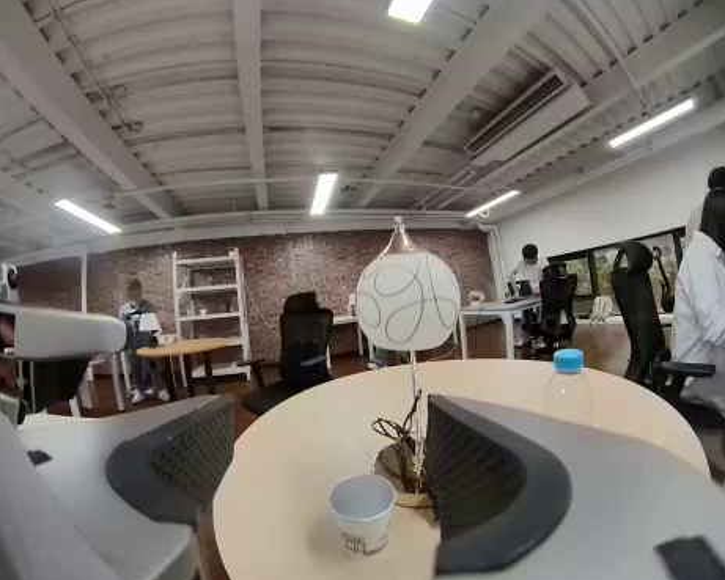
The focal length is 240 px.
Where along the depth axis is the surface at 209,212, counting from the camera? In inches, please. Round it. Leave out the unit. 148
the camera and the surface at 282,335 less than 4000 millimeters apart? Yes.
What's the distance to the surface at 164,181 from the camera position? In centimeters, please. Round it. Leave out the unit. 246
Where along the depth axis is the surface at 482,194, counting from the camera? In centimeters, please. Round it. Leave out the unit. 484
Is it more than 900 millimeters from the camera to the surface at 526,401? No.
